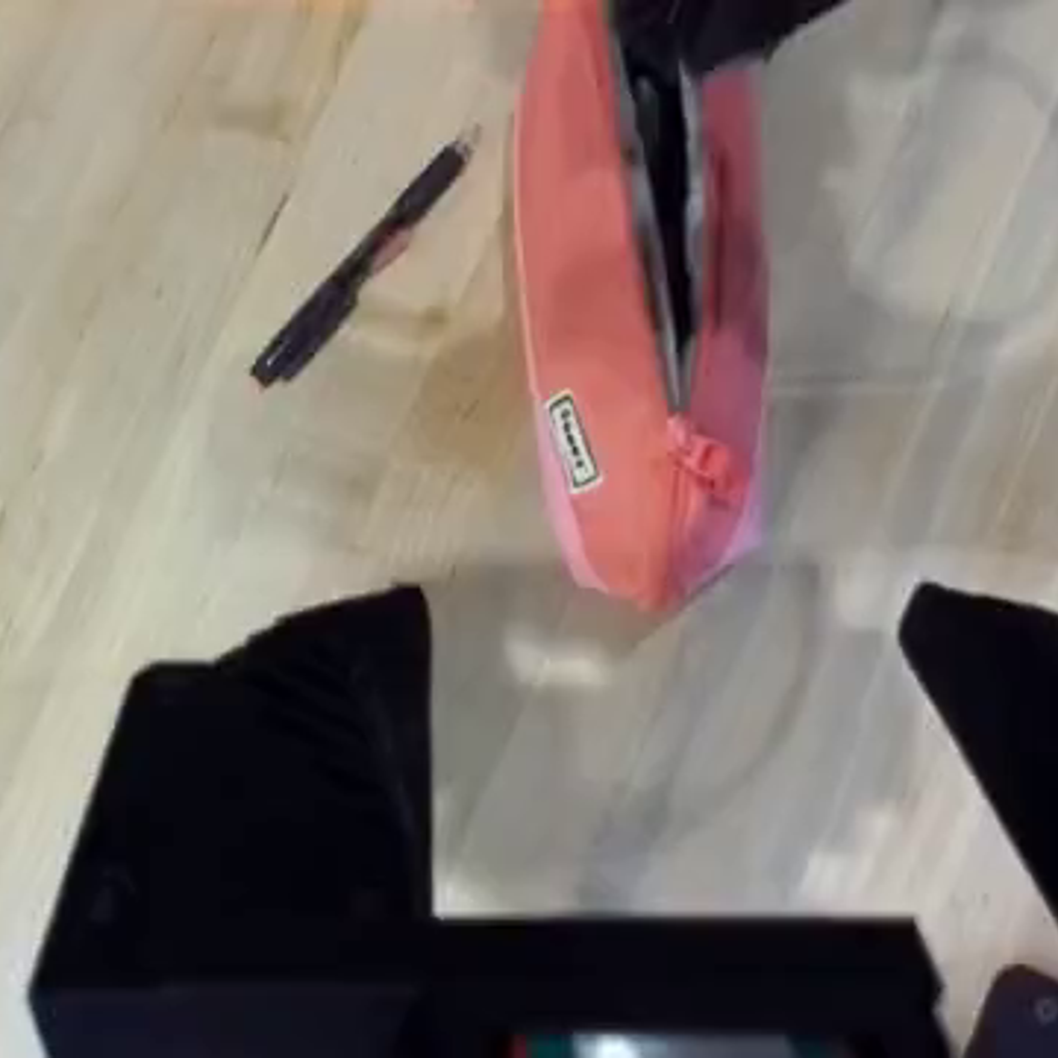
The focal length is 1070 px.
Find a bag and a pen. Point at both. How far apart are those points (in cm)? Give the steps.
Bag: at (639, 113), depth ≈ 35.4 cm
Pen: at (330, 304), depth ≈ 45.1 cm
Offset across the image ≈ 11.8 cm
Depth offset = 45.1 - 35.4 = 9.7 cm
Straight-line distance = √(offset across the image² + depth offset²) = √(11.8² + 9.7²) = 15.3 cm
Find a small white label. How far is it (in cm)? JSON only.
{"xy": [565, 421], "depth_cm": 38.2}
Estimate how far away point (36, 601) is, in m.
0.458
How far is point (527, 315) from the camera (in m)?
0.387
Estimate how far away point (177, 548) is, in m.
0.453
